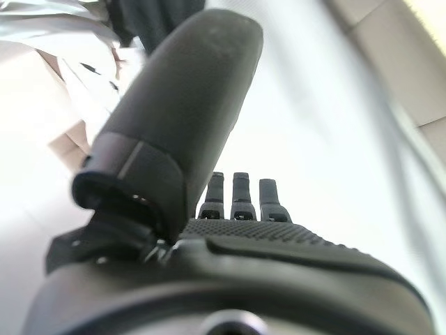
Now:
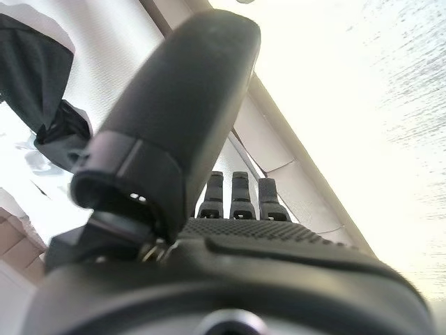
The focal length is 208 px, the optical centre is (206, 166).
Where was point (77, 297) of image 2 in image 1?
on the gripper
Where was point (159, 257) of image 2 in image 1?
on the gripper
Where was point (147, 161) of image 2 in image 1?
on the gripper
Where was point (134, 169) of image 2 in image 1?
on the gripper
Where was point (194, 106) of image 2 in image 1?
on the gripper
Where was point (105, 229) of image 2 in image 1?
on the gripper
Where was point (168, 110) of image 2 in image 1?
on the gripper
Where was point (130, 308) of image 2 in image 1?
on the gripper
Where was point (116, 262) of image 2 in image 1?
on the gripper
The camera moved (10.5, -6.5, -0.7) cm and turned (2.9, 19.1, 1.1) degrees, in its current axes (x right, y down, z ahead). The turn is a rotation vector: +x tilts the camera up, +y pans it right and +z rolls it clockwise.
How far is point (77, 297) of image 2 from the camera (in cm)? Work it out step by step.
Same point in image 1: it moves with the camera, so can't triangulate
Depth by eye ≈ 4.3 cm
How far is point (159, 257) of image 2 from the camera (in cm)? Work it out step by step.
Same point in image 1: it moves with the camera, so can't triangulate
Depth by eye ≈ 5.0 cm
